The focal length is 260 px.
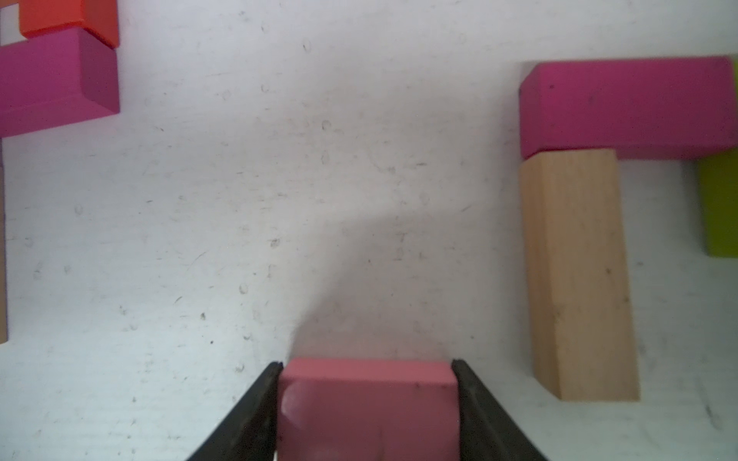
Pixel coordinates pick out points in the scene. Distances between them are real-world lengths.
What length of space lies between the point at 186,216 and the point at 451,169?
112mm

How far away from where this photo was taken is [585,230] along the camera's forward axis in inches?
3.30

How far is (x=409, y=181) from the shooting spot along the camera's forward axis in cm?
10.4

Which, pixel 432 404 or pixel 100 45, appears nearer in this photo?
pixel 432 404

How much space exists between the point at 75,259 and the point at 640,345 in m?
0.229

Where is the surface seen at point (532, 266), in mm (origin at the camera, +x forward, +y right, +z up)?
(93, 60, -13)

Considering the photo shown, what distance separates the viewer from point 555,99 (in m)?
0.087

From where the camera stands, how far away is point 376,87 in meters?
0.108

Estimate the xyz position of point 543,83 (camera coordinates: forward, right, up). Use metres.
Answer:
(0.088, 0.060, 0.046)

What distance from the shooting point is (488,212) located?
0.101 meters

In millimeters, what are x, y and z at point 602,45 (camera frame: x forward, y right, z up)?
(102, 93, 67)

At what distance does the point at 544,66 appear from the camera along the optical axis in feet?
0.289

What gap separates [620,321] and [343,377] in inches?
3.51

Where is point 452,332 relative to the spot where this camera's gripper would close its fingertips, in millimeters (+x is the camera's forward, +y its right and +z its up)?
(4, 32, 13)

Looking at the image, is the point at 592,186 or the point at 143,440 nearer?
the point at 592,186

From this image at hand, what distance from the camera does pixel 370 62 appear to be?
0.357 ft

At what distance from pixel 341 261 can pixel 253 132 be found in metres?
0.064

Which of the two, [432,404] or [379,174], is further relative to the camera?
[379,174]

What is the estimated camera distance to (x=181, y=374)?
0.106m

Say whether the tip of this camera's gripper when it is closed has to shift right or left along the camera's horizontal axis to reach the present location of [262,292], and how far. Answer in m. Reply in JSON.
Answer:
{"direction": "left", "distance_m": 0.043}

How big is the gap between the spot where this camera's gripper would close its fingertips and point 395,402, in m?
0.015

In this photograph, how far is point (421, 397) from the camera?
8.3cm

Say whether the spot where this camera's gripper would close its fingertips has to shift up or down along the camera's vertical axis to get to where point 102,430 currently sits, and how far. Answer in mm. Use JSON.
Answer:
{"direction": "down", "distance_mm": 28}

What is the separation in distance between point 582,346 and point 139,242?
0.172 m

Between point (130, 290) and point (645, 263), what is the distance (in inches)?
8.05
